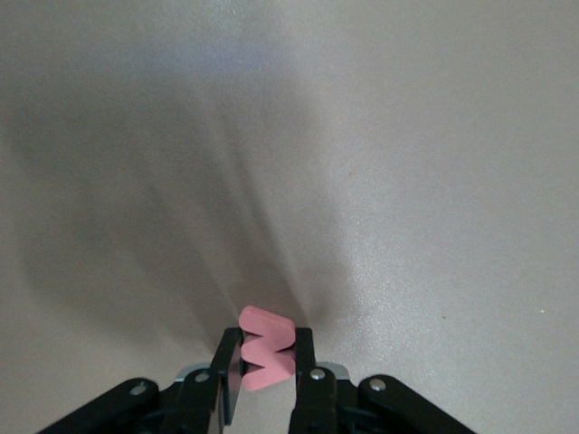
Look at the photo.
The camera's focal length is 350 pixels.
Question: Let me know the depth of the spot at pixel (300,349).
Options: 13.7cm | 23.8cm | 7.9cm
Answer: 13.7cm

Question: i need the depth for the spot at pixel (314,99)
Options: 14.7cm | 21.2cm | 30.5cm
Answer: 14.7cm

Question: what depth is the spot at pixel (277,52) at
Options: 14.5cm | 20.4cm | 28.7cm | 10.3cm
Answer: 14.5cm

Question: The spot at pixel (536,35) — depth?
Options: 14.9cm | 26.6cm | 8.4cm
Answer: 14.9cm

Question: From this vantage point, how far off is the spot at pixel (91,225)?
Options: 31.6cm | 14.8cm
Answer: 14.8cm

